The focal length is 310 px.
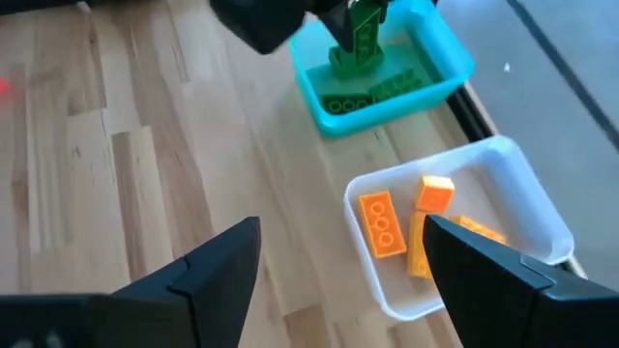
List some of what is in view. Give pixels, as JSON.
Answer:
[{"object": "clear bin", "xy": [527, 197]}]

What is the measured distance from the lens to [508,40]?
5.354 ft

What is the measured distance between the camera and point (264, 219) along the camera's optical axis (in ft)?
1.108

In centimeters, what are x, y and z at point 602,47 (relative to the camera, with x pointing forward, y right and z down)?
(166.4, 153.1, -68.2)

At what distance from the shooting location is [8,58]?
387mm

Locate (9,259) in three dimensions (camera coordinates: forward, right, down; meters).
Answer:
(0.305, -0.301, 0.083)

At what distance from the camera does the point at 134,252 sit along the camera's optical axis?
0.316 m

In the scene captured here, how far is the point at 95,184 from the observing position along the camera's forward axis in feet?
1.109

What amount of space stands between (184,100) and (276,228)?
197 mm

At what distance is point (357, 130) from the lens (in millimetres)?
373

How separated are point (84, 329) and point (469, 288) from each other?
80 millimetres

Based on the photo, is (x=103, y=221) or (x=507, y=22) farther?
(x=507, y=22)

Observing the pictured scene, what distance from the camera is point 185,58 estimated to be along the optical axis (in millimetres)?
406

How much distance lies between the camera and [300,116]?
38.7 cm

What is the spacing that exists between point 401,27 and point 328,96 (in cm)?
15.7

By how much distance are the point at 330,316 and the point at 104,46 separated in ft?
1.416

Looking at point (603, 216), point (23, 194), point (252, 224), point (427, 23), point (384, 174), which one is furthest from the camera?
point (603, 216)

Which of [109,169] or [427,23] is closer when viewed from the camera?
[109,169]
